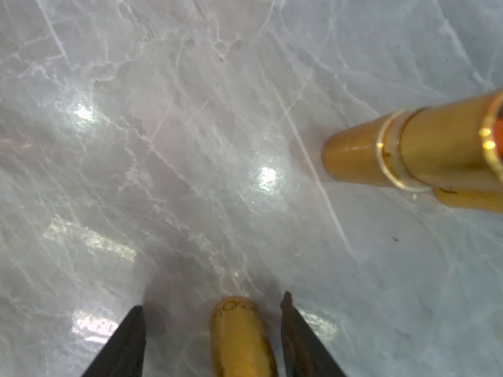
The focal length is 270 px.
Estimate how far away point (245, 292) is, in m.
0.10
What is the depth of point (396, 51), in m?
0.10
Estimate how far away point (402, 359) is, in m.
0.10
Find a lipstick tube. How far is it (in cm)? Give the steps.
Pixel: (417, 150)
Endpoints: (449, 103), (450, 190)
Size in pixels = sqrt((450 - 449)^2 + (190 - 103)^2) = 87 px
True size ≈ 1.7 cm
Distance = focal length * true size / size in pixels = 270 * 1.7 / 87 = 5.3 cm
